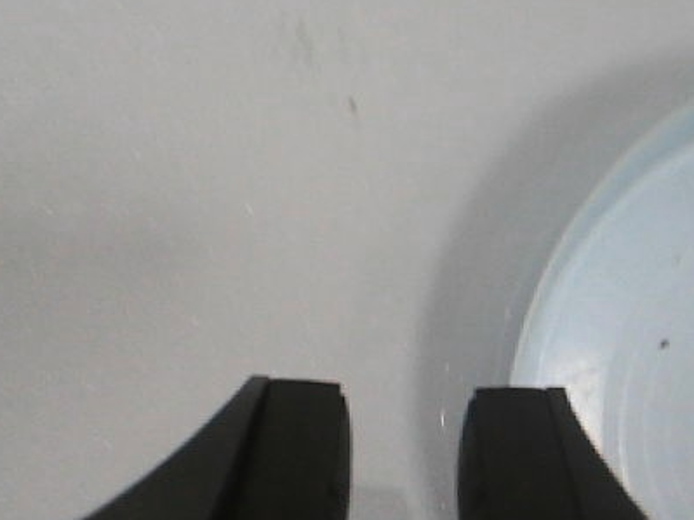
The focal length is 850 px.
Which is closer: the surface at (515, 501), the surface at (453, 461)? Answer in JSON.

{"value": "surface at (515, 501)"}

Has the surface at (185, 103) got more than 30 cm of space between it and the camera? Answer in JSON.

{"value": false}

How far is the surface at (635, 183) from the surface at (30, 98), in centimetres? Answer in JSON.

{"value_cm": 14.4}

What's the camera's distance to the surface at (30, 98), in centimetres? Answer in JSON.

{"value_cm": 18.6}

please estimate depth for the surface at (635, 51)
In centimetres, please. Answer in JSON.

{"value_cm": 21.2}

